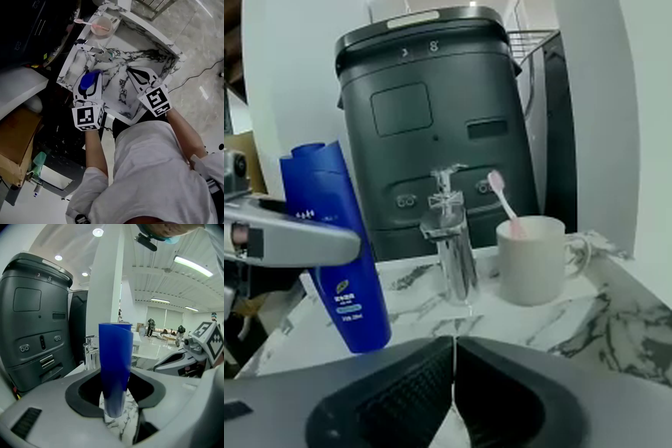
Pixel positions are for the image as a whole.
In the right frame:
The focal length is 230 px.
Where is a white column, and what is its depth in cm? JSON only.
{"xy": [608, 71], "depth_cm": 32.3}
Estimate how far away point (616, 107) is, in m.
0.34
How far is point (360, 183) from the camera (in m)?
0.69
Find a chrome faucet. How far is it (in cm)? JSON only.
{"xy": [450, 242], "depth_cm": 27.7}
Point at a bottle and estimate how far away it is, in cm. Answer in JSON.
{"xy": [359, 295], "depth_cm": 16.5}
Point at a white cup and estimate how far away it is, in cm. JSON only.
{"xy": [536, 257], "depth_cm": 25.0}
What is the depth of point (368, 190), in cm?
67.5
